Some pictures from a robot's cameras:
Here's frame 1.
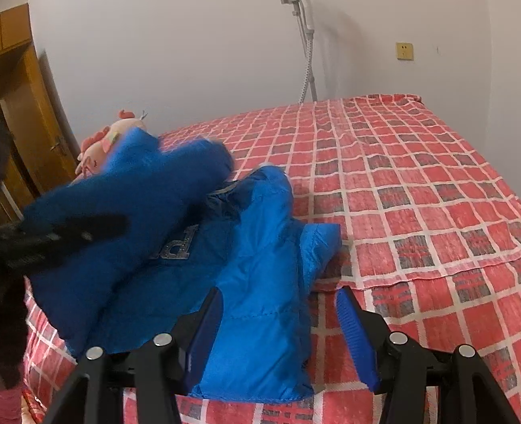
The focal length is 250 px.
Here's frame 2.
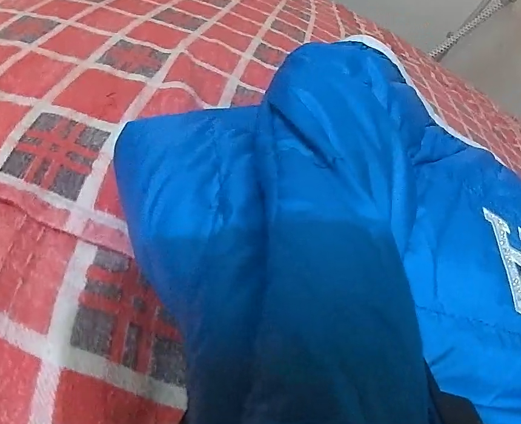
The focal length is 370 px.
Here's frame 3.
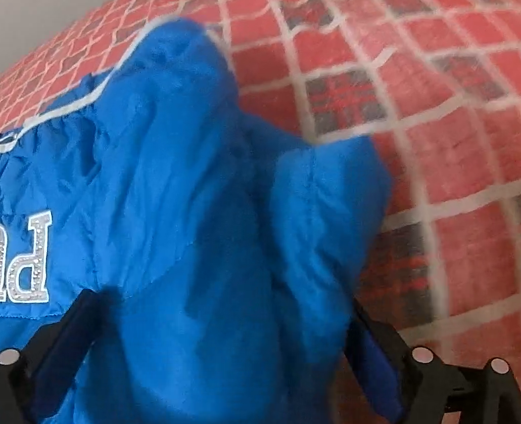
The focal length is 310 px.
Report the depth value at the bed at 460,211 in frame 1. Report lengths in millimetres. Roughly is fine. 250mm or so.
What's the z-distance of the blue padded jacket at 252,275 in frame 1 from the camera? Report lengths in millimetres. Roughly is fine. It's 202mm away.
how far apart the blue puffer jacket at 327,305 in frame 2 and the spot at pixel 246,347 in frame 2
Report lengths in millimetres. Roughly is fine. About 22mm apart.
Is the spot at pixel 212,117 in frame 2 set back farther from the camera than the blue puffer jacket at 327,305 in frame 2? yes
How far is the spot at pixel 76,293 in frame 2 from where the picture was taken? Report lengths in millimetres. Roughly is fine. The camera is 109mm from the spot at pixel 76,293 in frame 2.
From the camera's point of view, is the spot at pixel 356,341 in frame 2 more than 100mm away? no
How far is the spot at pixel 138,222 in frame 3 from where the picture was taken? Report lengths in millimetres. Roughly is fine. 101mm or so.
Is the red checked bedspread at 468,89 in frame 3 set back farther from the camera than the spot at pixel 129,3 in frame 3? no
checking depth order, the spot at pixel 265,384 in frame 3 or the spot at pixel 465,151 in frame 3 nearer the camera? The spot at pixel 265,384 in frame 3 is nearer.
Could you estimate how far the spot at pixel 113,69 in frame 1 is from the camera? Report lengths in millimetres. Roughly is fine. The spot at pixel 113,69 in frame 1 sits about 1184mm away.
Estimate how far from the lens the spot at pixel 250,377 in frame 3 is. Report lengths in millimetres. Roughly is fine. The depth is 71mm.
